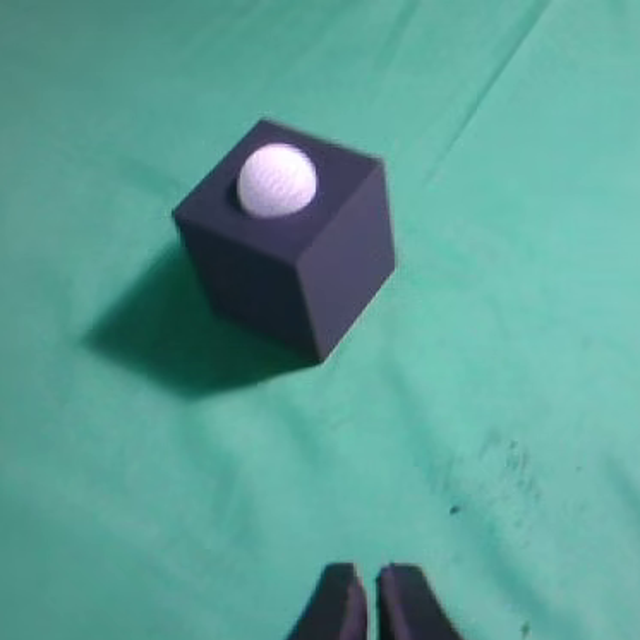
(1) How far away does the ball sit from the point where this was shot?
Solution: 16.4 inches
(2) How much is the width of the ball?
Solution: 1.5 inches
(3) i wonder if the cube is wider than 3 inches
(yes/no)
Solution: yes
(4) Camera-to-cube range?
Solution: 16.4 inches
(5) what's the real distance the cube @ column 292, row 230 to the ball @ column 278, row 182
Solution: 1.0 inches
